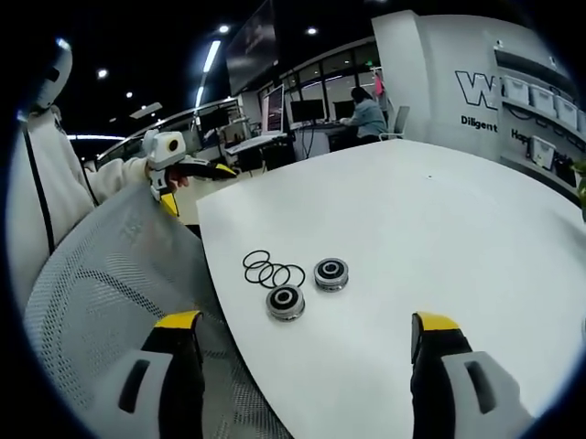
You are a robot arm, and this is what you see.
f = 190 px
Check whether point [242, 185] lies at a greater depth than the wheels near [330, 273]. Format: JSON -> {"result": true}
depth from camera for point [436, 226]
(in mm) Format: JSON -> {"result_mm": 279}
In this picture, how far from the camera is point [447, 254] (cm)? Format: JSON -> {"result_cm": 22}
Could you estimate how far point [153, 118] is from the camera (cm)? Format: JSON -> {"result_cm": 348}
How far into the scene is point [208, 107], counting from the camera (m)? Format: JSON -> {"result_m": 4.05}
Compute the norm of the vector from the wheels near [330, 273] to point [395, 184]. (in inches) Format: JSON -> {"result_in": 14}
